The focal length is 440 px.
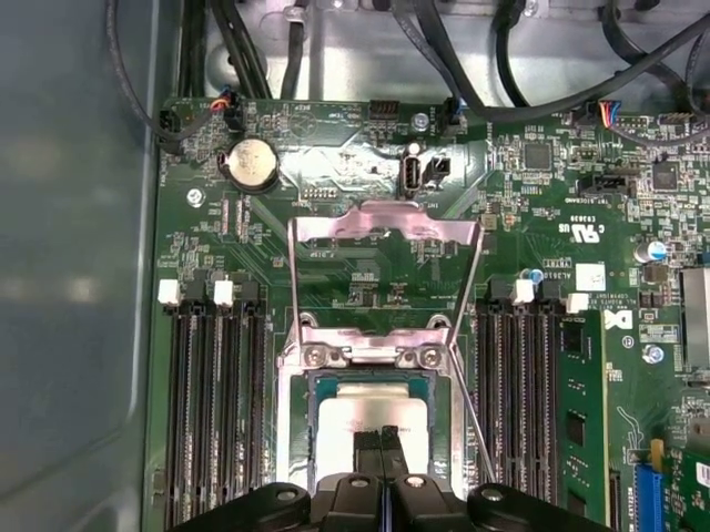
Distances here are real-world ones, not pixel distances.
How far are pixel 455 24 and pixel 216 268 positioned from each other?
160 millimetres

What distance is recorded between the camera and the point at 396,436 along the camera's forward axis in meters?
0.155

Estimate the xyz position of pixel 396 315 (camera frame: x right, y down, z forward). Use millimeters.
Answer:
(18, 19, 184)

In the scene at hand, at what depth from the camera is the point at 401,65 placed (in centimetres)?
20.7

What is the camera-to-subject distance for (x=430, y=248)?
0.611 feet

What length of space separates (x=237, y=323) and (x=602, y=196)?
0.166 meters

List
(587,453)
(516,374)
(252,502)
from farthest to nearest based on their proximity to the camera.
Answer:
(516,374)
(587,453)
(252,502)

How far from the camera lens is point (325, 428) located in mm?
170

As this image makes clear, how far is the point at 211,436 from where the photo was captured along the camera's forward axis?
17.5cm

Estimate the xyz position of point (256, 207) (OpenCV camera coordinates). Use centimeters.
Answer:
(-4.0, -2.6, 18.5)

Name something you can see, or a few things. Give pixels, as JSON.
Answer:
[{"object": "cpu cover", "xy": [383, 223]}]

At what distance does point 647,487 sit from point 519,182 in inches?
5.33

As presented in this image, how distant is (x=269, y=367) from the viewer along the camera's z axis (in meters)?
0.178

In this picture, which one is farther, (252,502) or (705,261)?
(705,261)

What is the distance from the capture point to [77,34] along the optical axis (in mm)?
129

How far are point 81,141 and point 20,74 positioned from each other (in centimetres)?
2.7

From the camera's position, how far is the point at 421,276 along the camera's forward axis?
0.609 feet
